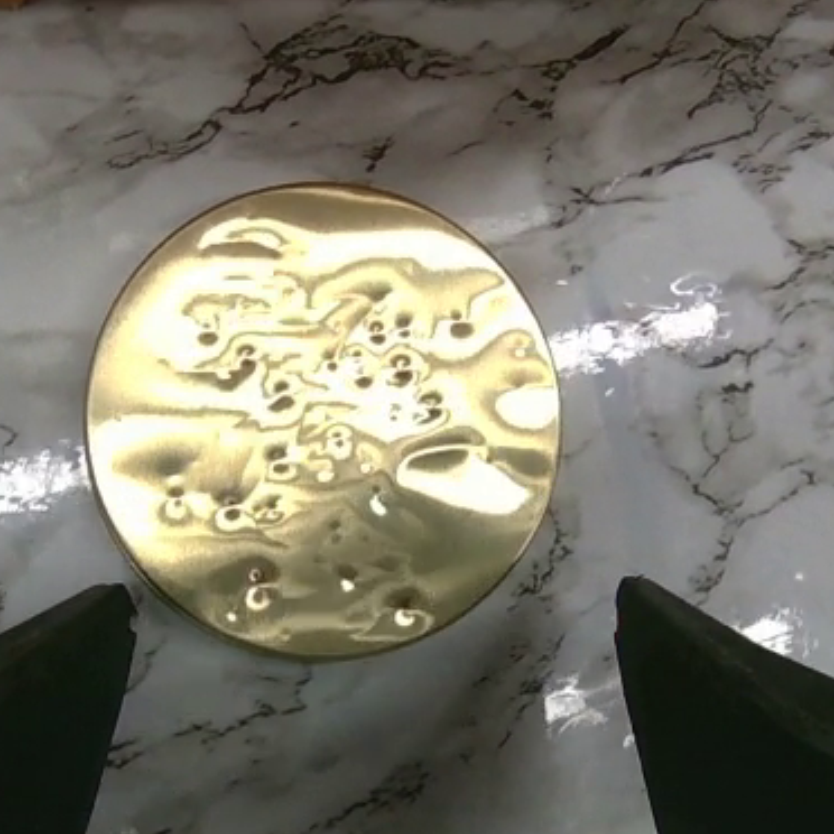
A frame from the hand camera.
- How wide does the hand have to open to take the round dimpled gold metal lid near (321,409) (inches)? Leave out the unit.
= 3.2
- How far back from the lens is the round dimpled gold metal lid near (321,409) (inches)? Leave out the unit.
= 5.9
